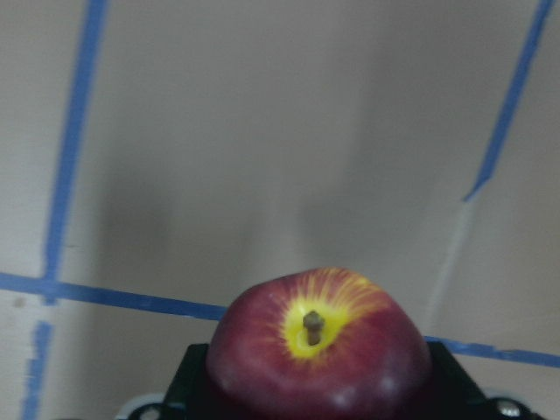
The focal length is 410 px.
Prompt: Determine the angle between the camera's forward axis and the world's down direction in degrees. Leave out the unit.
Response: 14

